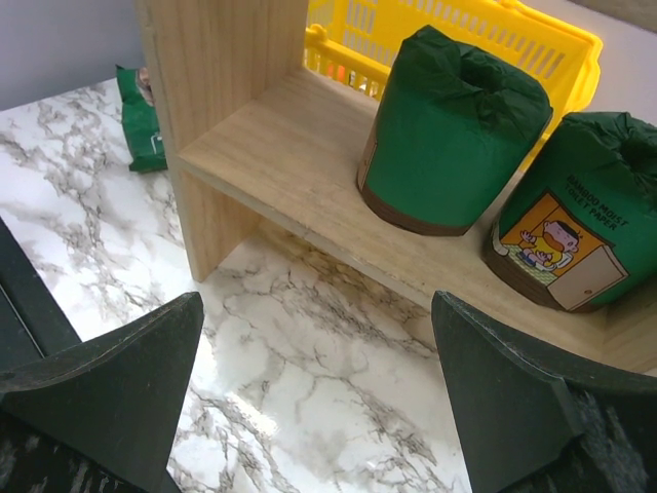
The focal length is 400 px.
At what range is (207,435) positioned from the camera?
0.413m

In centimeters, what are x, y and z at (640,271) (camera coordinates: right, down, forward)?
(19.8, 1.5, 25.5)

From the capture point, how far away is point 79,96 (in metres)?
0.690

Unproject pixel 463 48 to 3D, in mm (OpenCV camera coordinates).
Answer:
(96, -145, 290)

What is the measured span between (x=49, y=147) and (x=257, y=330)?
1.454 feet

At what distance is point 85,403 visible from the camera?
0.079 metres

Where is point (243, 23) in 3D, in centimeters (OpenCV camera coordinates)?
(-7.3, -18.9, 33.5)

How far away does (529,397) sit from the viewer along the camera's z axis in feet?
0.252

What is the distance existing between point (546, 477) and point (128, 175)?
2.129ft

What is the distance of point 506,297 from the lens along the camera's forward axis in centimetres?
30.9

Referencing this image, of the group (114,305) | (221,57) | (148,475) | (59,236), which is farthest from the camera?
(59,236)

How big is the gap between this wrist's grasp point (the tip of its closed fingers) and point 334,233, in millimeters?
174

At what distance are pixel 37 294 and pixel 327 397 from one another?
0.365m

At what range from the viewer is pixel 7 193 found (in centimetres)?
55.0

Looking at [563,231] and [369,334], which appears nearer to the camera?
[563,231]

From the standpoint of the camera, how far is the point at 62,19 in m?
0.646

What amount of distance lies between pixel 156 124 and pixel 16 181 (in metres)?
0.210

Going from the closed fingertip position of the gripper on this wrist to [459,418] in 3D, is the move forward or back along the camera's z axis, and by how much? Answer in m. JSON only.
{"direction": "back", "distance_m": 0.030}

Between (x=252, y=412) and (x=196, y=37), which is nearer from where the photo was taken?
(x=196, y=37)

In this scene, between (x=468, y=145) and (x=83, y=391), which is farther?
(x=468, y=145)

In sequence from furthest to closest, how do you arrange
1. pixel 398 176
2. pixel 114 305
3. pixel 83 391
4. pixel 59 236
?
pixel 59 236 → pixel 114 305 → pixel 398 176 → pixel 83 391

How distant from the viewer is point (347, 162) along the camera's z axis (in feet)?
1.216

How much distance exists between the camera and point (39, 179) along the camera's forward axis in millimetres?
573

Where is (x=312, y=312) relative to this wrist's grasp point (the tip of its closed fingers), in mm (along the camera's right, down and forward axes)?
(-18, 62, 366)

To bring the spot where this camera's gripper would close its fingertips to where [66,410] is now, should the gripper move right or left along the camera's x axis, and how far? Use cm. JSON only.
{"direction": "left", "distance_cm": 4.3}

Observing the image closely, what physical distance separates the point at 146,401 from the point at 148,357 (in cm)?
1.1

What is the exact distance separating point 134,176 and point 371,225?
435 millimetres
